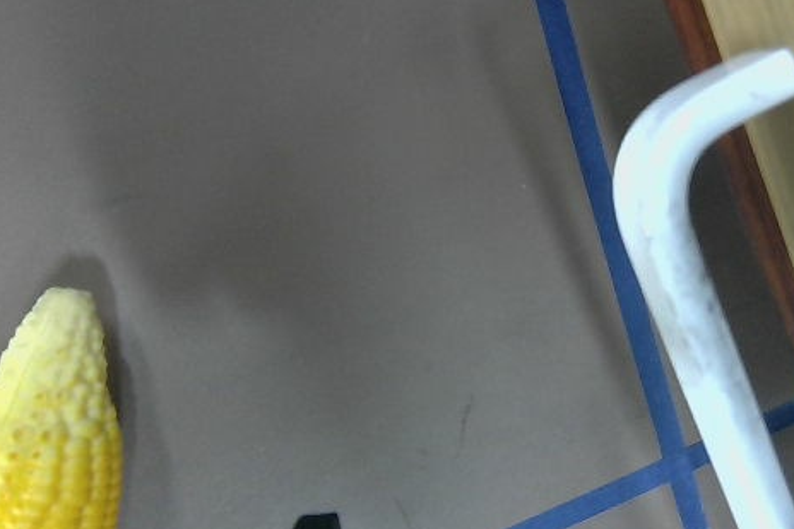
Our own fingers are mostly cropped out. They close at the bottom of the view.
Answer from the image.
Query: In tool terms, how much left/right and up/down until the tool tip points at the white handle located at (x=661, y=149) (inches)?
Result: 0.3 right; 3.0 up
